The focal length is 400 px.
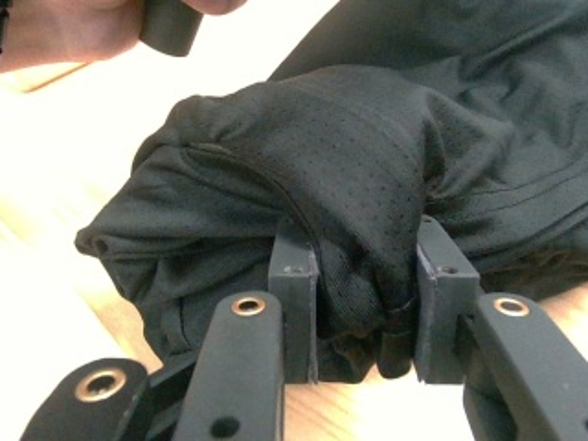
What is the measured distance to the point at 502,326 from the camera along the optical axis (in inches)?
2.40

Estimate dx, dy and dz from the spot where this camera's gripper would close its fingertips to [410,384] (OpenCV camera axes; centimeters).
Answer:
(2.5, 5.2, 2.6)

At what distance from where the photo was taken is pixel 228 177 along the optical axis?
0.319ft

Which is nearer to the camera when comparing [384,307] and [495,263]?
[384,307]

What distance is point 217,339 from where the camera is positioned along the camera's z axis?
61 millimetres

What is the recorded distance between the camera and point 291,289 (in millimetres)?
75

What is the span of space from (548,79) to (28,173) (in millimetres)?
257

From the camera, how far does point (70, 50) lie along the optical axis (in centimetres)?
14.8

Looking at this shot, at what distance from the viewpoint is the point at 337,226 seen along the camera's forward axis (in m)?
0.084

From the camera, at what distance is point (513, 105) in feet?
0.532

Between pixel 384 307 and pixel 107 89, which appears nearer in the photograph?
pixel 384 307

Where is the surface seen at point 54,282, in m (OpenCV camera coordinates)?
(-0.101, 0.026, 0.174)

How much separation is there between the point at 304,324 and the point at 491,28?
0.538ft

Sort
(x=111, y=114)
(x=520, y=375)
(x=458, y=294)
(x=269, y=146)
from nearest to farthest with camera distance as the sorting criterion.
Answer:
(x=520, y=375) → (x=458, y=294) → (x=269, y=146) → (x=111, y=114)

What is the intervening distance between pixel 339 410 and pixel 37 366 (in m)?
0.110

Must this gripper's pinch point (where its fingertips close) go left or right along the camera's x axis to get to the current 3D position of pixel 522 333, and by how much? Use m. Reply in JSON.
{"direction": "right", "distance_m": 0.019}

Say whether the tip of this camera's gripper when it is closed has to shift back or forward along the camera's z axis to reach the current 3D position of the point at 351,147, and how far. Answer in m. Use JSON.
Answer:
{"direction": "back", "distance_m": 0.023}

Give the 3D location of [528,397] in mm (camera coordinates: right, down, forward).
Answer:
(30, 22, 48)

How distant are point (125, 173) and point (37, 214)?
0.044 m

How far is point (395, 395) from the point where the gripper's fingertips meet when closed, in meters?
0.063

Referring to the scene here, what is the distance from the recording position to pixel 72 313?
16.4cm

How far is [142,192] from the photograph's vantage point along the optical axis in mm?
102

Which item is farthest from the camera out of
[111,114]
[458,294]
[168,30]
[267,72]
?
[267,72]

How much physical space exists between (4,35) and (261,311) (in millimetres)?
125

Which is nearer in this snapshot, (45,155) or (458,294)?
(458,294)

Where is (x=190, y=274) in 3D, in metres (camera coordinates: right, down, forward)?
(-0.025, 0.013, 0.100)

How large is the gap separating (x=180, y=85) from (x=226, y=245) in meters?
0.201
